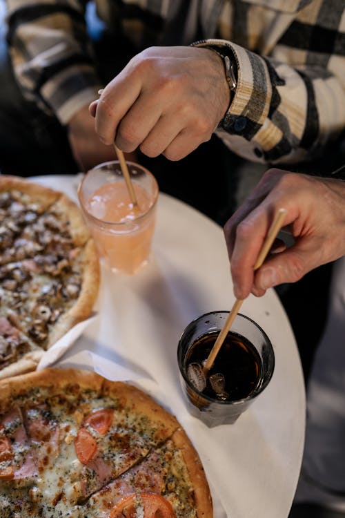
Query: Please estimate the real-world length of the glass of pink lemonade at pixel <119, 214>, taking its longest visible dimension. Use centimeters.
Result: It's about 11.0 centimetres long.
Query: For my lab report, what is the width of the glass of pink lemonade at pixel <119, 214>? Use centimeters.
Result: 6.9 centimetres, roughly.
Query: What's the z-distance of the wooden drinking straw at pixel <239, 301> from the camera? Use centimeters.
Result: About 56.5 centimetres.
